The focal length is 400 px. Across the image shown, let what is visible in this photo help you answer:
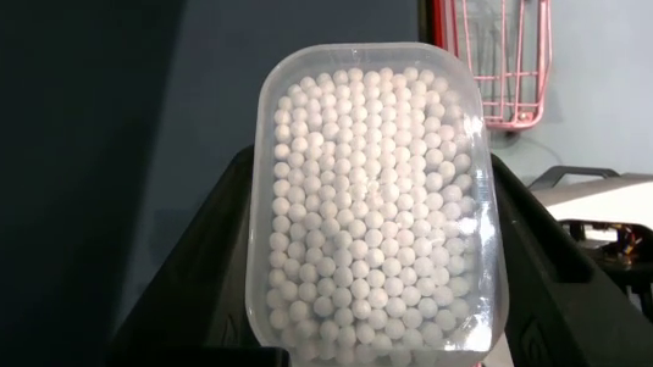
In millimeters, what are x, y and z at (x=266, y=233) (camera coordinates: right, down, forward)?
(-15, 13, 103)

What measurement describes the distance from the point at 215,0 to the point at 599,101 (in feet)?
4.39

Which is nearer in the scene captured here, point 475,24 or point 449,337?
point 449,337

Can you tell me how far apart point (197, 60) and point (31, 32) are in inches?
4.41

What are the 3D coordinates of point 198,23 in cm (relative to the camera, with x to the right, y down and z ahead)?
(-7.3, -9.2, 23.0)

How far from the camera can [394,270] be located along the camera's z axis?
9.7cm

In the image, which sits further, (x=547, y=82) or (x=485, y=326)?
(x=547, y=82)

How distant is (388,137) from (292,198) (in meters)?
0.03

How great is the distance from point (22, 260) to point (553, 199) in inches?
38.87

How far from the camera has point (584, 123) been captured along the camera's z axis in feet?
3.90

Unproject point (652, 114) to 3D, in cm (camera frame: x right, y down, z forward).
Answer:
(99.0, -21.1, 118.9)

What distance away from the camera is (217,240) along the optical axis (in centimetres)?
9.6

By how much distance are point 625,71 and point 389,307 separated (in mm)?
1514

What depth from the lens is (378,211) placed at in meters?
0.10

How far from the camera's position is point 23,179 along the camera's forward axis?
0.689 feet

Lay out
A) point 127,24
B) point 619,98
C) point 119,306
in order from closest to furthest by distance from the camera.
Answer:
point 119,306 → point 127,24 → point 619,98

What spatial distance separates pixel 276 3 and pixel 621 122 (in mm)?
1332

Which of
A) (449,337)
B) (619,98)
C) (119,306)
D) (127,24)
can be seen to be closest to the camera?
(449,337)

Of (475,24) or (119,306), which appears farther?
(475,24)

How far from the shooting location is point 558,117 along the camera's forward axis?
1.20m

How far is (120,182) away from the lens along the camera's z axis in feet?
0.67

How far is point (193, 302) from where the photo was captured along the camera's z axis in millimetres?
83

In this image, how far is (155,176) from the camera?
204mm
